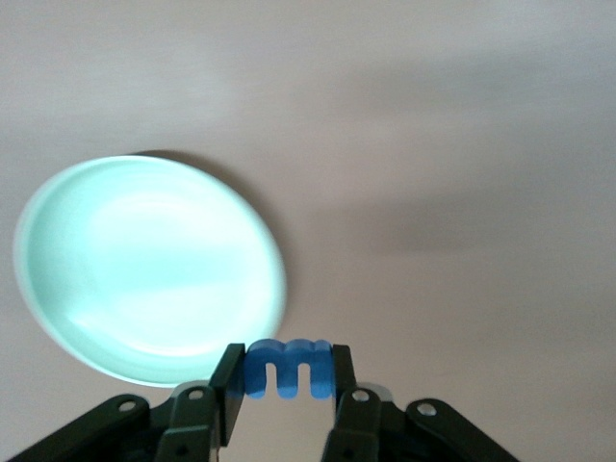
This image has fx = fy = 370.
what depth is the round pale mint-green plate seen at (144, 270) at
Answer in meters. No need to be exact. I'd estimate 0.30m.
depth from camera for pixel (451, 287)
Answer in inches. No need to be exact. Maybe 12in.
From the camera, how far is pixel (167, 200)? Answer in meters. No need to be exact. About 0.28m.
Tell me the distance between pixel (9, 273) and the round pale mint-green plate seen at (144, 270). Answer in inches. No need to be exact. Around 5in.
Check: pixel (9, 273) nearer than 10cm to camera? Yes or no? No
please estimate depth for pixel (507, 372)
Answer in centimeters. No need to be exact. That's 35cm.
